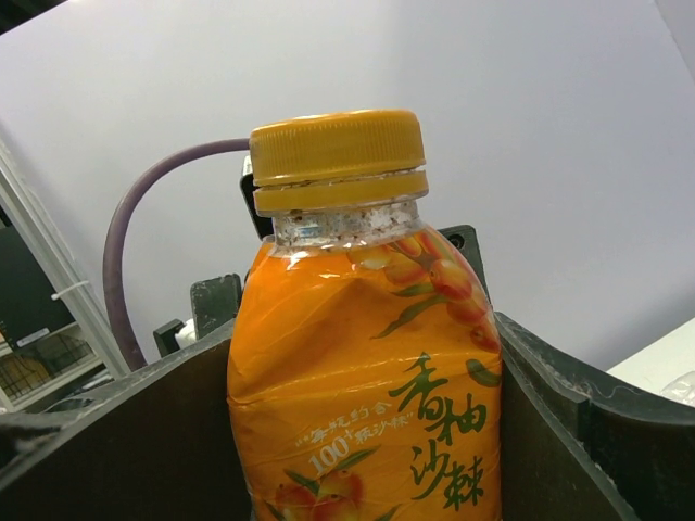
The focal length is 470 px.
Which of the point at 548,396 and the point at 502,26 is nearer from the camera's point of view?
the point at 548,396

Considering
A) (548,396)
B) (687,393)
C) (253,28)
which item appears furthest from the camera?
(253,28)

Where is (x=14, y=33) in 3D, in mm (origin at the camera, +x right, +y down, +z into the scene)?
(-489, -335, 729)

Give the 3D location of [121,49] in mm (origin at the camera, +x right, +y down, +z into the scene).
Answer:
(-338, -316, 729)

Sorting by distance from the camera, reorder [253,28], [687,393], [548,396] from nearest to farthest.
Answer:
[548,396]
[687,393]
[253,28]

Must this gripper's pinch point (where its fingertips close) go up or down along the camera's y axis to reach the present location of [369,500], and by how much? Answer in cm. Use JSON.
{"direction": "down", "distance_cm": 2.9}

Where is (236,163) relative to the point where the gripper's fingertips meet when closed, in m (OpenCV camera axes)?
(-0.179, -0.167, 0.591)

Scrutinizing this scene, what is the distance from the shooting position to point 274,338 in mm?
93

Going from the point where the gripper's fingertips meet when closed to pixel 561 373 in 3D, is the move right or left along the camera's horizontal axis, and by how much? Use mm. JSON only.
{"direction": "right", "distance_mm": 32}

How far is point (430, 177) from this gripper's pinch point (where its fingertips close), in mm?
630

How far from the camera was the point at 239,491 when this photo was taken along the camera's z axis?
0.107 metres

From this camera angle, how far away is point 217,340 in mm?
111

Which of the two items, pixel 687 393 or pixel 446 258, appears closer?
pixel 446 258

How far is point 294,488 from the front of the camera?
3.66 inches

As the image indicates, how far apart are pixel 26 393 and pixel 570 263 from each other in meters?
2.858

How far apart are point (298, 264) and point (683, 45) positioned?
2.998 ft

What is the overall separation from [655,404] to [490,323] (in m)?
0.036

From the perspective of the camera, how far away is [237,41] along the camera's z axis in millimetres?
728

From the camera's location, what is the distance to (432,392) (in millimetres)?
92

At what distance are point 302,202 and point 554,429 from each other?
63 millimetres

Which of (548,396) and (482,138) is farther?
(482,138)

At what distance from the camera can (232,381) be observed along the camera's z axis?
9.8 cm

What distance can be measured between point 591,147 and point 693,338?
0.342 meters

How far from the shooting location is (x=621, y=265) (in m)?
0.764

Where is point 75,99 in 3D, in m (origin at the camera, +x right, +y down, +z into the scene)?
(-0.406, -0.242, 0.736)

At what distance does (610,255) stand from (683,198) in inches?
6.34

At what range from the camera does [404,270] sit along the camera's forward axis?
0.094 m
